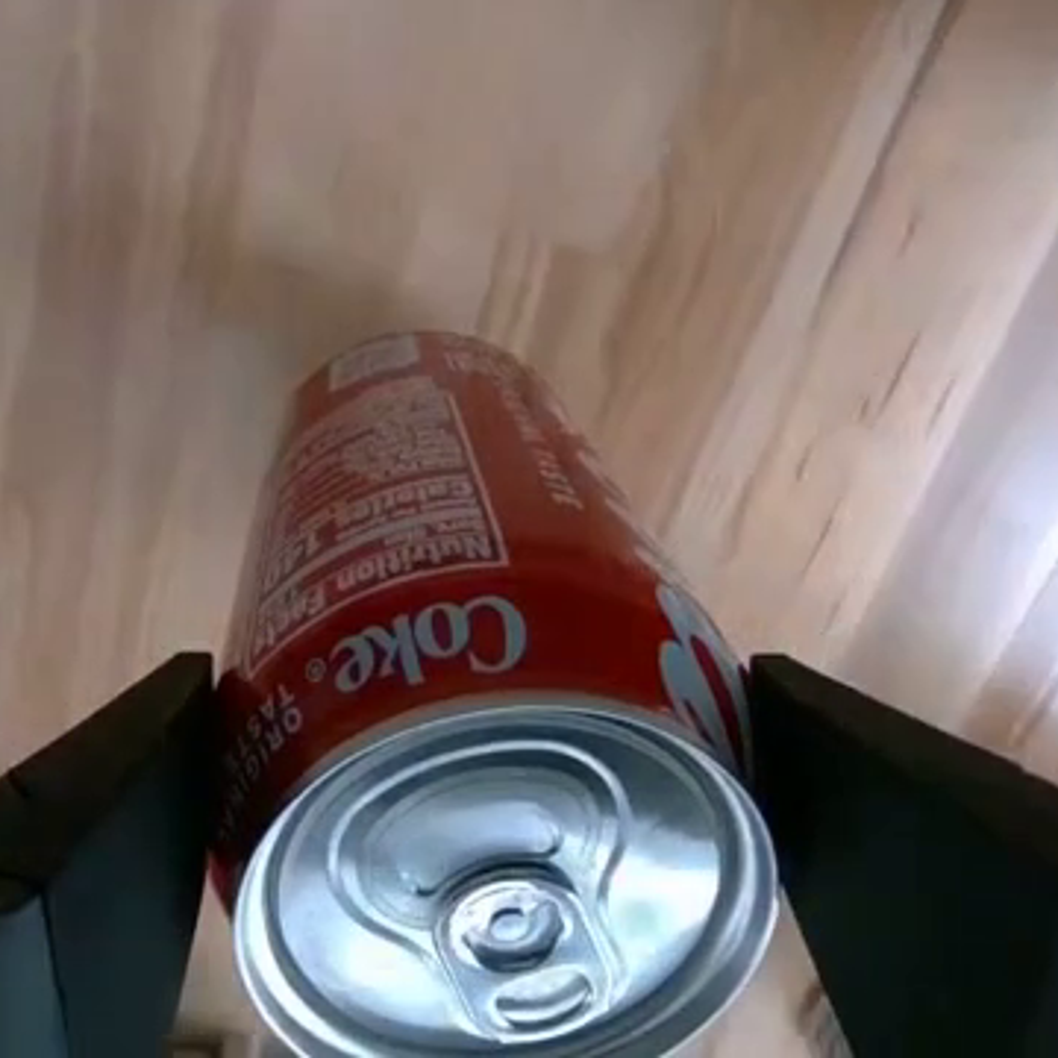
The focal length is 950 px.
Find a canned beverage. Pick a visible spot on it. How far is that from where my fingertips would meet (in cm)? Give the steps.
Where the fingertips would meet: at (506, 691), depth ≈ 10.9 cm
Canned beverage: at (498, 862), depth ≈ 8.6 cm
Forward = object depth − fingertip depth = 8.6 − 10.9 = -2.3 cm
Right of the fingertips ≈ -0.3 cm
Down from the fingertips ≈ 1.2 cm
Distance = √(forward² + right² + down²) = √((-2.3)² + (-0.3)² + 1.2²) = 2.6 cm
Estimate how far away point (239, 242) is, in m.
0.18
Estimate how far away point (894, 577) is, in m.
0.23
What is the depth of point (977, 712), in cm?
25.2
